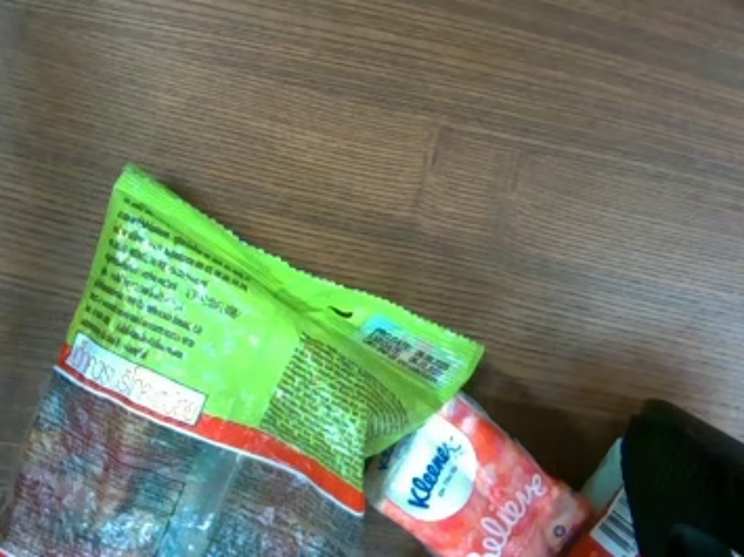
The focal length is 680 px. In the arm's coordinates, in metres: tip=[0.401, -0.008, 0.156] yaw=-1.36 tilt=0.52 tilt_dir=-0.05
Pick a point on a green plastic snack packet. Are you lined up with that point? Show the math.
Green plastic snack packet: at (248, 375)
Where the gripper would land: (226, 317)
Error right in the image ~ 0.008 m
Error up in the image ~ -0.019 m
Image right, in the arm's axes = (cos(yaw), sin(yaw)) = (cos(-1.36), sin(-1.36)) = (0.209, -0.978)
Image up, in the arm's axes = (-sin(yaw), cos(yaw)) = (0.978, 0.209)
Move = error right * image right + error up * image up = 0.008 * (0.209, -0.978) + (-0.019) * (0.978, 0.209) = (-0.017, -0.012) m
Target = tip + move = (0.401, -0.008) + (-0.017, -0.012) = (0.384, -0.020) m
Distance to move = sqrt((-0.017)**2 + (-0.012)**2) = 0.021 m
Lined up (within 0.02 m)? 0.021 >= 0.02, so no
